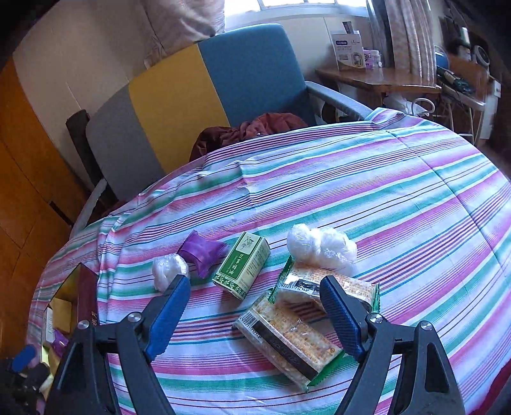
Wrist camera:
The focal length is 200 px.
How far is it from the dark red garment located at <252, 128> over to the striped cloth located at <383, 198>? ~37.5 centimetres
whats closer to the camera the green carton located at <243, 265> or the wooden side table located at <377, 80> the green carton
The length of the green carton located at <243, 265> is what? ~7.0 centimetres
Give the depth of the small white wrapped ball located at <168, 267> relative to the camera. ~22.1 centimetres
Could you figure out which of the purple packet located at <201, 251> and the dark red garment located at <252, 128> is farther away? the dark red garment
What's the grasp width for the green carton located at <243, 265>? ~4.2 centimetres
